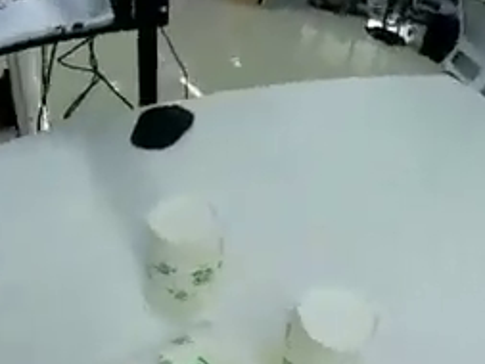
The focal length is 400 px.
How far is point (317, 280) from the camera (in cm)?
37.2
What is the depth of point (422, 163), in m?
0.566
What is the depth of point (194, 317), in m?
0.328
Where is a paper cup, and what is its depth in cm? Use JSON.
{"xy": [183, 228], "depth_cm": 28.7}
